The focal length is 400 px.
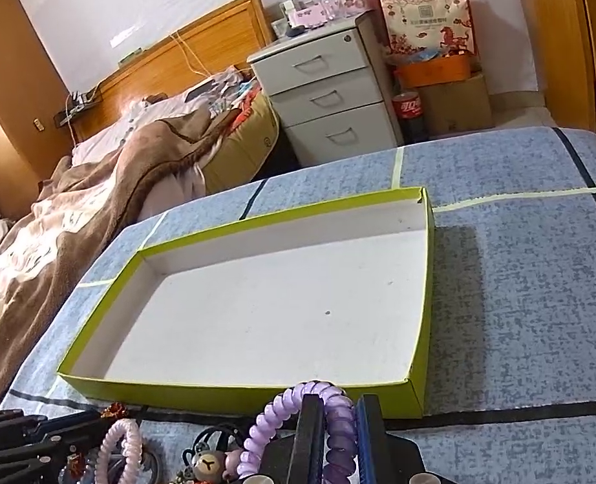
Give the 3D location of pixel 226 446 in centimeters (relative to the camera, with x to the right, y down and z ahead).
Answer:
(-4.0, 10.6, 18.7)

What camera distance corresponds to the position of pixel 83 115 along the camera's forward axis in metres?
2.148

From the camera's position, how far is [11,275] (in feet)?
3.341

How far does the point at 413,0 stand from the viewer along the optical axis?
1281mm

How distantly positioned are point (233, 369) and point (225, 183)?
3.211ft

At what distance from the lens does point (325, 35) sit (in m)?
1.174

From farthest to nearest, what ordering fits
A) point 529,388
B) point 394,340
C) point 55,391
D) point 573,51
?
point 573,51
point 55,391
point 394,340
point 529,388

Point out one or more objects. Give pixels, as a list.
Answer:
- purple spiral hair tie (275, 417)
- brown blanket (94, 198)

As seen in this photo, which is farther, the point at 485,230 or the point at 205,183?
the point at 205,183

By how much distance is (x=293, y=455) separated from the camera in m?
0.081

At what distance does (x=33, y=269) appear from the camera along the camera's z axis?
0.909m

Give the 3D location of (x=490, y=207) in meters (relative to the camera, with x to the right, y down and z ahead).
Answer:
(0.134, -0.028, 0.256)

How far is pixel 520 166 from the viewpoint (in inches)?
11.14

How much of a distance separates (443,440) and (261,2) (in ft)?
5.951

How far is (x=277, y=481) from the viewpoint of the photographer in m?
0.071

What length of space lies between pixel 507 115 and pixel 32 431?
5.874ft

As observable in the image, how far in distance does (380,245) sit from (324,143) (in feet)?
4.051

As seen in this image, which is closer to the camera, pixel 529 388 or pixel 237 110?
pixel 529 388
